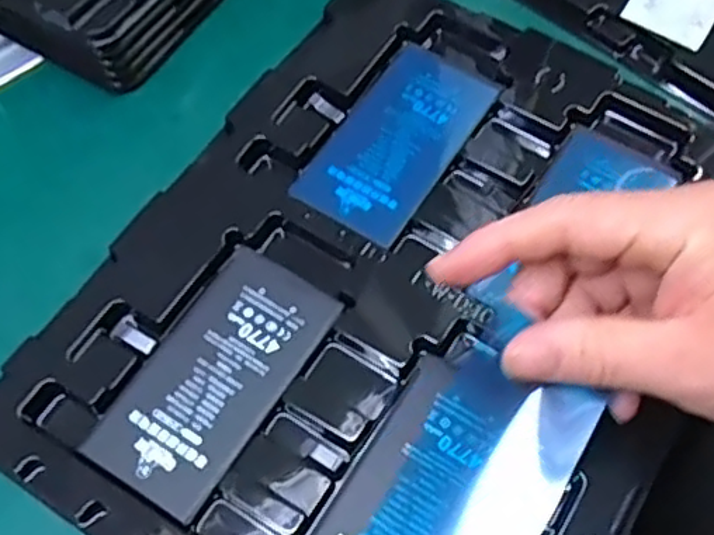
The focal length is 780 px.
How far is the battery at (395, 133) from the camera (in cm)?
33.7
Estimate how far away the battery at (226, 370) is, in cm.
29.0
